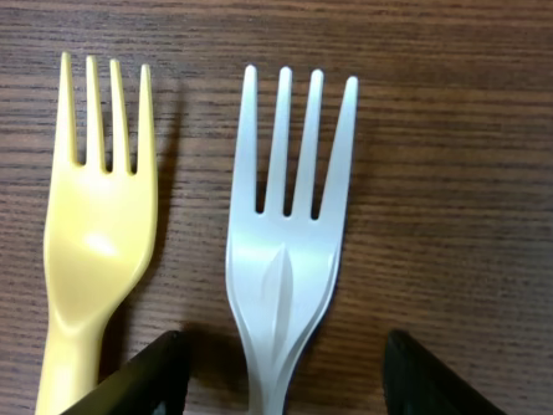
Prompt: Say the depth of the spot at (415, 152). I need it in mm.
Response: 96

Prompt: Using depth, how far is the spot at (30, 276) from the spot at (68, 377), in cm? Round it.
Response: 3

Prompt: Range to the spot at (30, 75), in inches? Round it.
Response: 4

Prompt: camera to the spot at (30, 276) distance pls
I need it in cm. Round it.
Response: 10

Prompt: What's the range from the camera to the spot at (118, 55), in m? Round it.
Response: 0.10

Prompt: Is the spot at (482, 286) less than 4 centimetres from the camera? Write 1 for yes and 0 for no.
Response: 0

